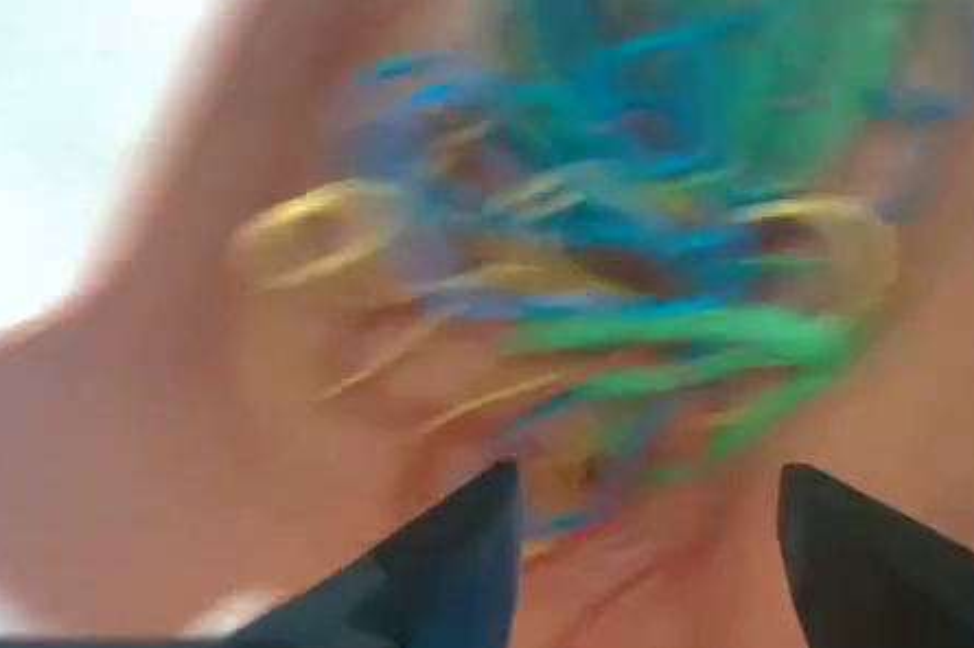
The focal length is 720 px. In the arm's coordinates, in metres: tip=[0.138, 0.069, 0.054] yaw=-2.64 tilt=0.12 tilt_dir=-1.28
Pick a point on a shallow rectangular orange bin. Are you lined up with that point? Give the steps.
Shallow rectangular orange bin: pixel (141, 484)
Spot straight below the gripper: (629, 401)
Gap right in the image ≈ -0.093 m
Gap up in the image ≈ -0.009 m
Image right, in the arm's axes = (cos(yaw), sin(yaw)) = (cos(-2.64), sin(-2.64)) = (-0.877, -0.481)
Image up, in the arm's axes = (-sin(yaw), cos(yaw)) = (0.481, -0.877)
Move = gap right × image right + gap up × image up = -0.093 × (-0.877, -0.481) + (-0.009) × (0.481, -0.877) = (0.077, 0.053) m
Target = tip + move = (0.138, 0.069) + (0.077, 0.053) = (0.215, 0.122) m
Length of the move = √(0.077² + 0.053²) = 0.093 m
Lined up (within 0.02 m)? 0.093 ≥ 0.02, so no
